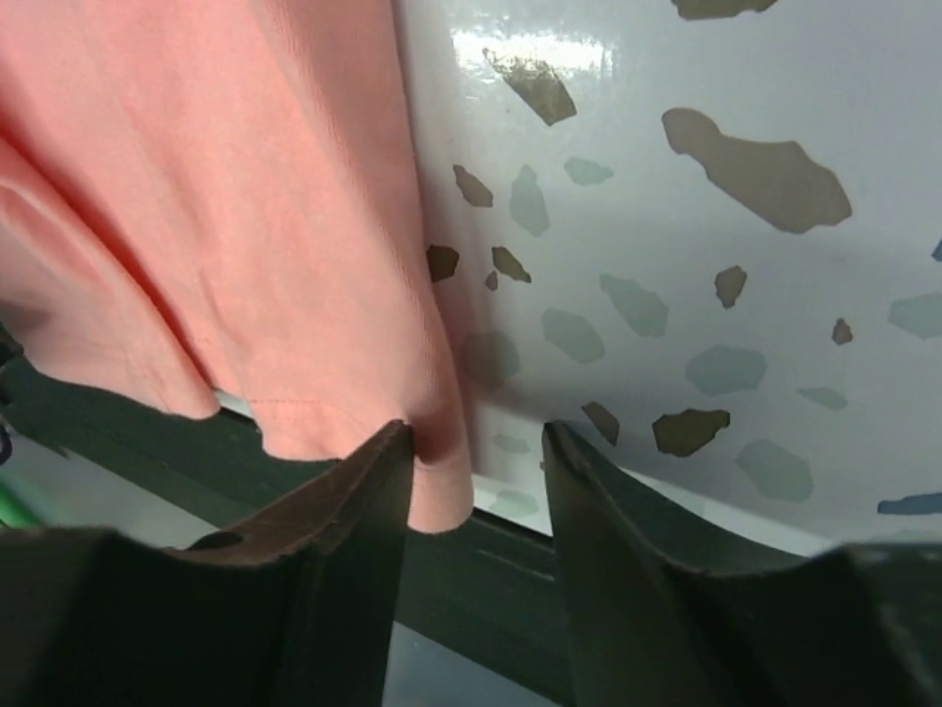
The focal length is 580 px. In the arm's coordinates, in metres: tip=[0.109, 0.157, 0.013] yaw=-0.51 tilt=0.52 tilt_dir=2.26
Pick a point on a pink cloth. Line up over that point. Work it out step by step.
Pink cloth: at (211, 217)
Where the gripper would land: (494, 409)
Error right in the picture ≈ -0.075 m
Error up in the picture ≈ 0.045 m
Picture right, in the arm's axes = (cos(yaw), sin(yaw)) = (cos(-0.51), sin(-0.51)) = (0.873, -0.488)
Picture up, in the arm's axes = (-sin(yaw), cos(yaw)) = (0.488, 0.873)
Move = error right * picture right + error up * picture up = -0.075 * (0.873, -0.488) + 0.045 * (0.488, 0.873) = (-0.044, 0.076) m
Goal = tip + move = (0.109, 0.157) + (-0.044, 0.076) = (0.065, 0.233) m
Distance to move = sqrt((-0.044)^2 + 0.076^2) = 0.088 m
Lined up already (within 0.02 m)? 0.088 >= 0.02, so no
